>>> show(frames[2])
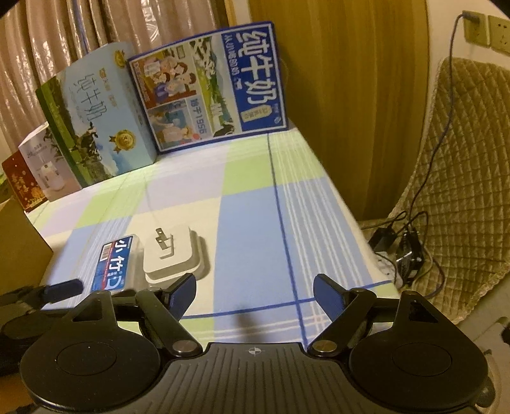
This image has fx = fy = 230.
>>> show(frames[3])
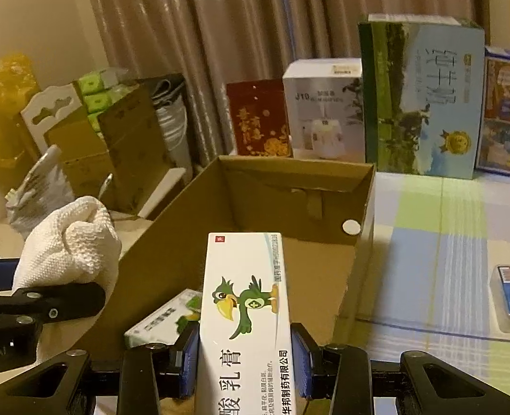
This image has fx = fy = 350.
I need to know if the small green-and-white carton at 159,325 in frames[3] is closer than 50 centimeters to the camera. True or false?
True.
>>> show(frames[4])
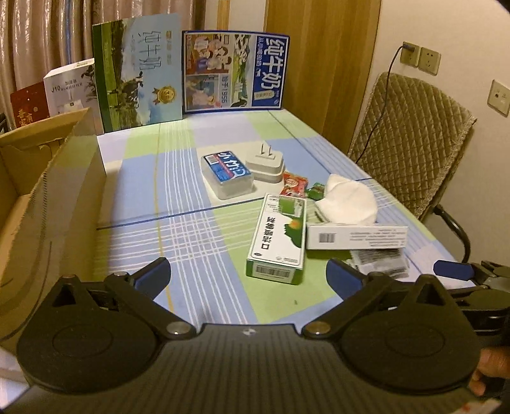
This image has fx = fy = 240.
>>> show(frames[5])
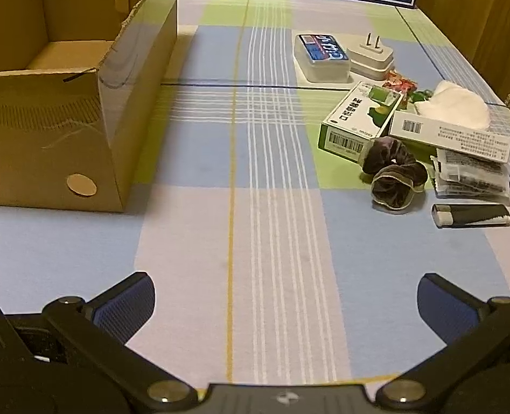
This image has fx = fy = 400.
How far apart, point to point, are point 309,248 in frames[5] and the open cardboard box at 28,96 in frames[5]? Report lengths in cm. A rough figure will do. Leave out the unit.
23
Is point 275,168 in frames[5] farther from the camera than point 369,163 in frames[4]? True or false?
False.
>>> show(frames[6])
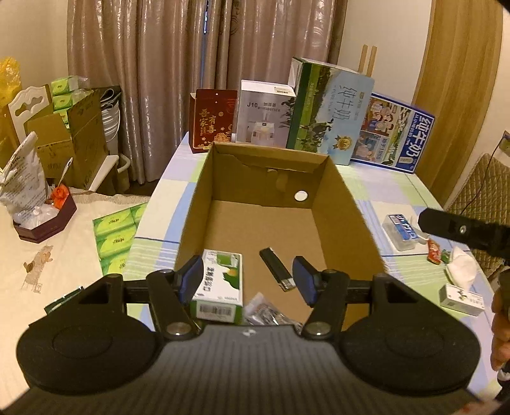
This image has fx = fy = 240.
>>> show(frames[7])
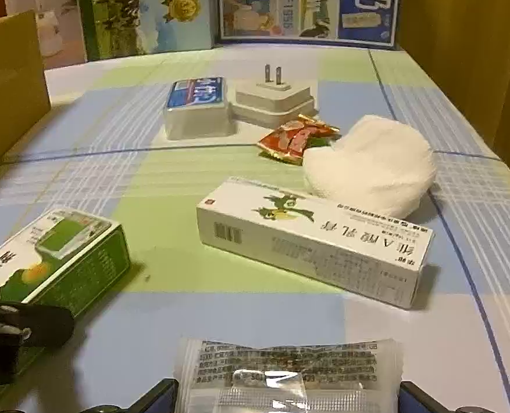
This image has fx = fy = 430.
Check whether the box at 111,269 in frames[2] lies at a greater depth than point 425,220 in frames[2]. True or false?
False.
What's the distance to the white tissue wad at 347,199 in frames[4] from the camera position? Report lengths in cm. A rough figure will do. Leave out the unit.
31
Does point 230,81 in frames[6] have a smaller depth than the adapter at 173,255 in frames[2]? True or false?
False.
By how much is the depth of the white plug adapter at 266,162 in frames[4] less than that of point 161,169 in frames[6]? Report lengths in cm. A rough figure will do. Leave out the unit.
133
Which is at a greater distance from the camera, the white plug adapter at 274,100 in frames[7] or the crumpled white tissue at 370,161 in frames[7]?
white plug adapter
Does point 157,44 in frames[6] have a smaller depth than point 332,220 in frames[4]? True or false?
False.
